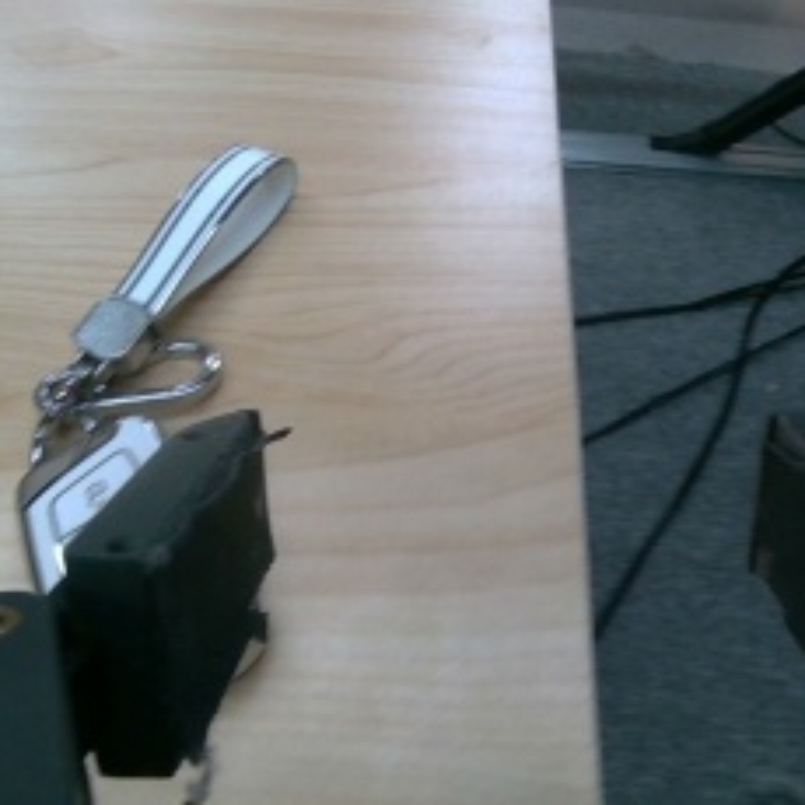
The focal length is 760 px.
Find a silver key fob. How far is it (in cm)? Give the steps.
Position in the image: (71, 481)
Edges: (28, 546), (124, 417)
Span in the image = √((124 - 28)² + (546 - 417)²) = 161 px
Actual span ≈ 3.4 cm
Distance from the camera = focal length · actual span / span in the image = 760 · 3.4 / 161 = 16.0 cm
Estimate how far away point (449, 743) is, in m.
0.15
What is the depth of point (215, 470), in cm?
8.4
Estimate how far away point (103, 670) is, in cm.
6.8
